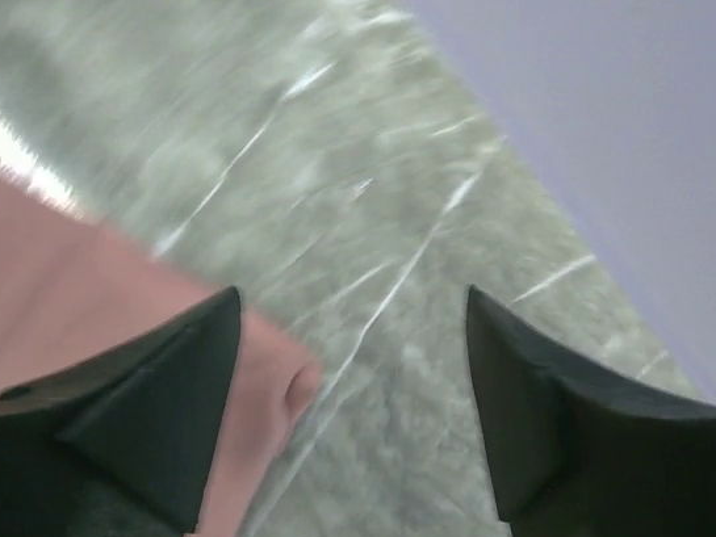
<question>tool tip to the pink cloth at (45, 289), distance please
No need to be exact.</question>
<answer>approx. 133mm</answer>
